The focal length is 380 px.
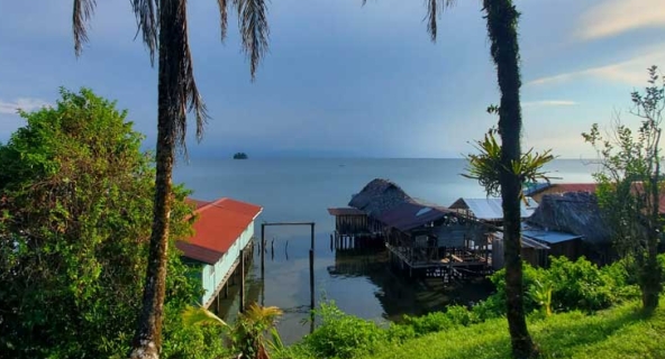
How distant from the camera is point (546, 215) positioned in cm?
2170

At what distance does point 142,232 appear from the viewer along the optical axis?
19.6ft

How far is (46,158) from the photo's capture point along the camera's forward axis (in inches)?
201

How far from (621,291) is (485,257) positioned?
1155 centimetres

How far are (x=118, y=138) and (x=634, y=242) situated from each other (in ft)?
30.0

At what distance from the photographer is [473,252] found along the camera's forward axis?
21286mm

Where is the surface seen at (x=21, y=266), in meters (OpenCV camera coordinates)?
(-4.13, 1.14, 5.04)

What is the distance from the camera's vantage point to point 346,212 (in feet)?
101

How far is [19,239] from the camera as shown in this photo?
15.9 feet

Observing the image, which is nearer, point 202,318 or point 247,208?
point 202,318

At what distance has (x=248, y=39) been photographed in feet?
19.6

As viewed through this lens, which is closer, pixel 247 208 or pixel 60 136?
pixel 60 136

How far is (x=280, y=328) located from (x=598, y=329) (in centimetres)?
1033

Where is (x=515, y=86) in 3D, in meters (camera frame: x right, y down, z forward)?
(2.17, -1.12, 4.53)

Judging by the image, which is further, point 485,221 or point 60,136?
point 485,221

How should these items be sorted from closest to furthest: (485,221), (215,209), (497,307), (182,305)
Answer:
1. (182,305)
2. (497,307)
3. (215,209)
4. (485,221)

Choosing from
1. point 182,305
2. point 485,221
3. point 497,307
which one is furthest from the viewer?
point 485,221

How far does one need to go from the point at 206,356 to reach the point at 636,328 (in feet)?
21.9

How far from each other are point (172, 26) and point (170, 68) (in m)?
0.59

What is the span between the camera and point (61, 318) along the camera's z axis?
5166 mm

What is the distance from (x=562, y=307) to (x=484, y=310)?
1.69 m

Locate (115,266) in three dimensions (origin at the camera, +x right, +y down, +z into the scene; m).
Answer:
(-3.29, 1.30, 5.77)

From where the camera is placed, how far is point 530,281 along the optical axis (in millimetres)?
9993
